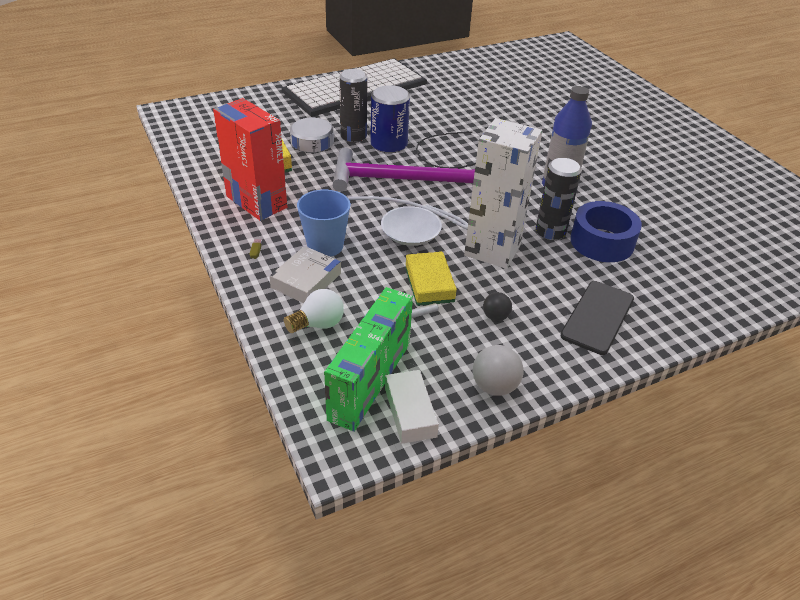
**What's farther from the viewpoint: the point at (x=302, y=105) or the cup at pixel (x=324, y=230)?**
the point at (x=302, y=105)

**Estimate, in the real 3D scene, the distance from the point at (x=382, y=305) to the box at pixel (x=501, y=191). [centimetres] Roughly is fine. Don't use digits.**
twenty-seven centimetres

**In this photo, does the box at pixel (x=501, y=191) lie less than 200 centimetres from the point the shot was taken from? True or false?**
true

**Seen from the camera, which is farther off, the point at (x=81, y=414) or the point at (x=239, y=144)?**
the point at (x=81, y=414)

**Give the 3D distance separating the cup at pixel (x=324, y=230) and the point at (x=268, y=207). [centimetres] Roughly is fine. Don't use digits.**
sixteen centimetres

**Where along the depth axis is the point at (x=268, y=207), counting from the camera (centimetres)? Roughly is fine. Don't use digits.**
one hundred twenty-one centimetres

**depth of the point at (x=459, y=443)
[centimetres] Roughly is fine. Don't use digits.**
eighty-nine centimetres

